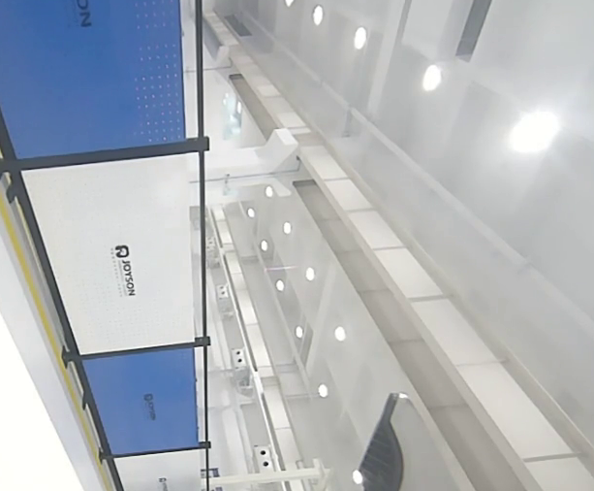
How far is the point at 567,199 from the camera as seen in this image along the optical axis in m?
3.708

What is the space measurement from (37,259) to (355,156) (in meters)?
4.230

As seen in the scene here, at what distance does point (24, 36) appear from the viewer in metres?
1.558

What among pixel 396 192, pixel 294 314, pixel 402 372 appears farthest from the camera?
pixel 294 314

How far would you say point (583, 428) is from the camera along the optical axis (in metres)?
3.404

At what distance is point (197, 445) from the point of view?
9.204ft

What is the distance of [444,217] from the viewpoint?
455.8 centimetres

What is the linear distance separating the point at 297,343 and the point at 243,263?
4.642ft

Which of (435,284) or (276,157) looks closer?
(435,284)

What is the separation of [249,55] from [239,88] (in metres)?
0.637

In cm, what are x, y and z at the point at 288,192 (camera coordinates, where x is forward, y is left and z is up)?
(627.7, 18.6, 64.1)

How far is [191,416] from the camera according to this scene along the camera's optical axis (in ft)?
8.645

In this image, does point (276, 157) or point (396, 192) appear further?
point (276, 157)

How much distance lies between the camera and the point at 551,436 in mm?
3460

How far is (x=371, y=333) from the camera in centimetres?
479.3

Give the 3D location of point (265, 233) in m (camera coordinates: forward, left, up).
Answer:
(6.277, 0.473, 0.134)

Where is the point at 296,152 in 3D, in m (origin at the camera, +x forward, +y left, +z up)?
(6.062, 0.103, 1.081)

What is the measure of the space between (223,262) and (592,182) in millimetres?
3719

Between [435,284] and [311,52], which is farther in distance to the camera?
[311,52]

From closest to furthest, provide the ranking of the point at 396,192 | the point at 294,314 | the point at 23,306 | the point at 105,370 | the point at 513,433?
the point at 23,306
the point at 105,370
the point at 513,433
the point at 396,192
the point at 294,314

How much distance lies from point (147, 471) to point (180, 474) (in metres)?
0.258

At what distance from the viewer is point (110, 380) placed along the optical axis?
7.617ft

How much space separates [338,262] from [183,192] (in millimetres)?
3532
